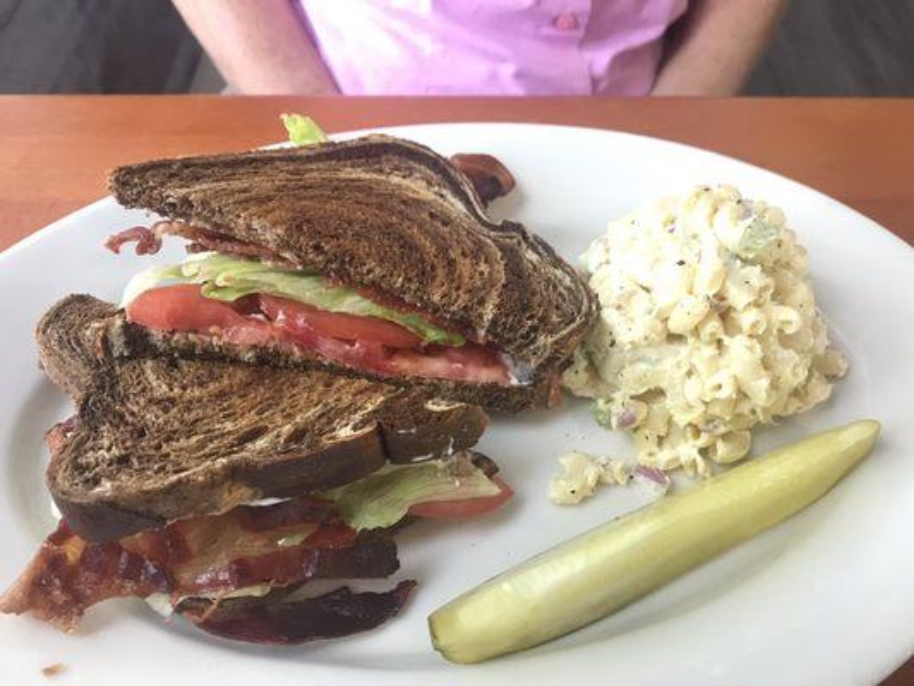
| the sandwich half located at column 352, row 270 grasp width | 6.6 centimeters. |
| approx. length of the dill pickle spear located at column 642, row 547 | 11.9 centimeters. |
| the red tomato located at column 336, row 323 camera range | 43.2 centimeters. |
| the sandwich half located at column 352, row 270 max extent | 13.6 centimeters. |
